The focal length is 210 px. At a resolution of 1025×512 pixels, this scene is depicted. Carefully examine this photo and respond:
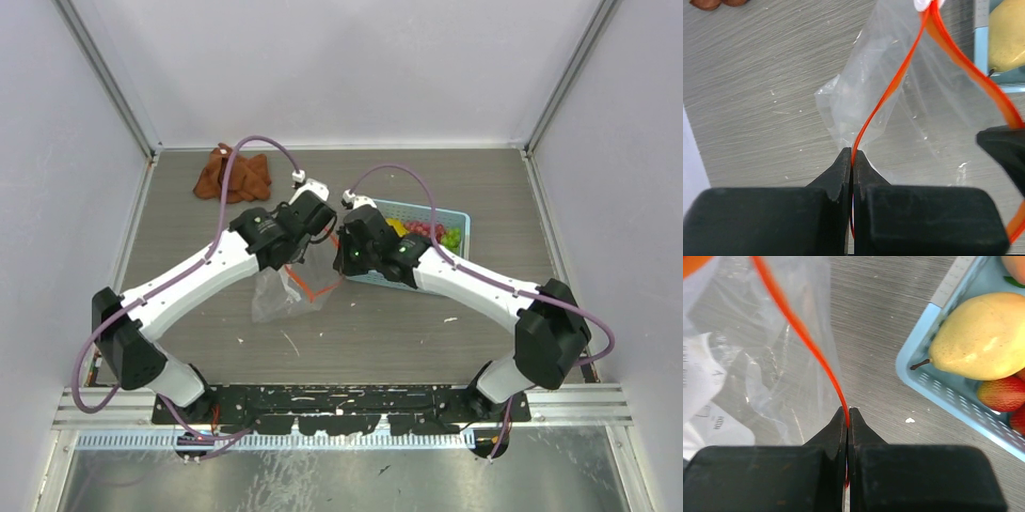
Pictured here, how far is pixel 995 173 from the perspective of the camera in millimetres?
296

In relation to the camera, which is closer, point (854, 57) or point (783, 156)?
point (854, 57)

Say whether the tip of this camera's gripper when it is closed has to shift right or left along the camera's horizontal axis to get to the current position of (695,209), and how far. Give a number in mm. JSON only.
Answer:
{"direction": "left", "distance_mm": 23}

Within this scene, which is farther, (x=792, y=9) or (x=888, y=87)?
(x=792, y=9)

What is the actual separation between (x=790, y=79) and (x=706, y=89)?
21.0cm

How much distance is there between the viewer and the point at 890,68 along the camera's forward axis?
315mm

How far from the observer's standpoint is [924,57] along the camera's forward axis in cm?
29.7

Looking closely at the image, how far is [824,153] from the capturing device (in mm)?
376

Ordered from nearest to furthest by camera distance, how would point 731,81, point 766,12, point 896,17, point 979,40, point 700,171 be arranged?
1. point 979,40
2. point 896,17
3. point 766,12
4. point 731,81
5. point 700,171

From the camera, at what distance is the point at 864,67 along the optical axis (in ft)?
1.068

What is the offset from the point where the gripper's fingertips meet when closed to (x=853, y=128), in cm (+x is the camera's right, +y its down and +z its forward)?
(0.1, -1.8, 20.0)

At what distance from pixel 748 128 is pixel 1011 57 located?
43.3 centimetres

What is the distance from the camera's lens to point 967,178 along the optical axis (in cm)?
30.9

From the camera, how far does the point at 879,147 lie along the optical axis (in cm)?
34.2

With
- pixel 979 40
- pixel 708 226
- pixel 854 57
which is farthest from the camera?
pixel 854 57

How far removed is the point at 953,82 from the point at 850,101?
156 millimetres

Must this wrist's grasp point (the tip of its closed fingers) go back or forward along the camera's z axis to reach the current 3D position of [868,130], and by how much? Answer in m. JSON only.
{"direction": "forward", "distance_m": 0.192}

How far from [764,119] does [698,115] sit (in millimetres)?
180

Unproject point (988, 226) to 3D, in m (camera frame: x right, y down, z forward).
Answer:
(0.020, 0.014, 0.031)

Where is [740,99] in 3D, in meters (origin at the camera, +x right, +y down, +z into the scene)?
(-0.227, -0.059, 0.412)

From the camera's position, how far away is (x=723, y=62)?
40.9 cm

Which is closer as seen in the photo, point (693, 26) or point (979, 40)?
point (979, 40)

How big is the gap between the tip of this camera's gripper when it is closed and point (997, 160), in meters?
0.109

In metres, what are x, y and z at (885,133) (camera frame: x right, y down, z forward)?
(0.050, 0.007, 0.334)

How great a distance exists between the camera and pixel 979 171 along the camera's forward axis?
0.302m

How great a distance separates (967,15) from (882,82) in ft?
0.461

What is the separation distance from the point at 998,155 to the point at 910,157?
183 millimetres
